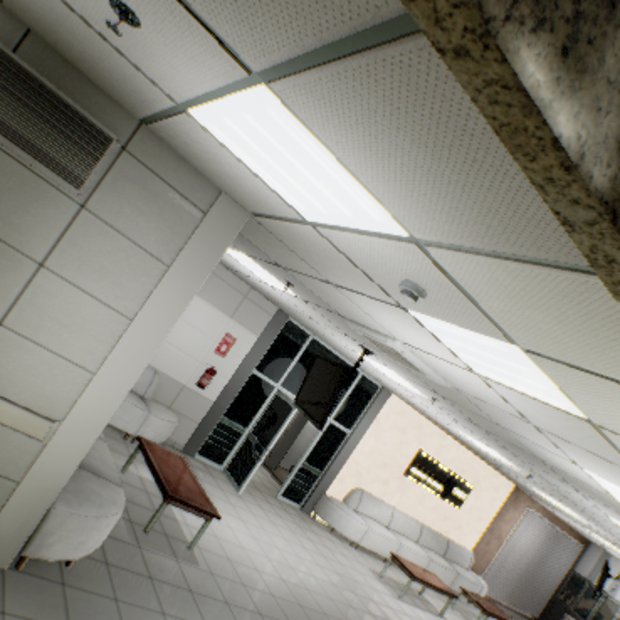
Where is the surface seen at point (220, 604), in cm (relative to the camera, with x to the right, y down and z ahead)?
(-95, 312, 548)

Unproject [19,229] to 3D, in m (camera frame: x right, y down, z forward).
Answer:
(-1.93, -0.52, 3.47)

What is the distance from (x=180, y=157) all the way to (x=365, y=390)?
8.74m

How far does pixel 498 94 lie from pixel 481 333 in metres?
2.25

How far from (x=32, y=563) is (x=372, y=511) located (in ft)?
30.6

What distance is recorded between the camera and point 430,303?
333 centimetres

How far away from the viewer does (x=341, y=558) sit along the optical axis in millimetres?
10131

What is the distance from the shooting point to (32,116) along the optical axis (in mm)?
3361

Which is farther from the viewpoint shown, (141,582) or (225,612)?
(225,612)

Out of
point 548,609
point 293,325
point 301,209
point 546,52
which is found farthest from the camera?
point 548,609

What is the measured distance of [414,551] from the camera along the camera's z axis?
40.6 ft

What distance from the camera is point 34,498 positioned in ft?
12.6

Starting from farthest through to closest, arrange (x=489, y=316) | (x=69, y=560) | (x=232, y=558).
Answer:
(x=232, y=558) > (x=69, y=560) > (x=489, y=316)

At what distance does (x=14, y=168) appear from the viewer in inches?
133

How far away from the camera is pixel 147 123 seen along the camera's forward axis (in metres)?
3.66

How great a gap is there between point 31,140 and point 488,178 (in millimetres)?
2952

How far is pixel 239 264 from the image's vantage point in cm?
775

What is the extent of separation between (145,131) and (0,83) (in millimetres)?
898

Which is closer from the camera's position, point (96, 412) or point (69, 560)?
point (96, 412)

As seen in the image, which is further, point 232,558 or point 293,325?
point 293,325

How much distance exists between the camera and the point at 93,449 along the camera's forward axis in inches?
210

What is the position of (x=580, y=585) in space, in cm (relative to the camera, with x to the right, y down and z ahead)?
(836, 863, 1681)

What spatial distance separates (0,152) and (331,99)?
2544 millimetres
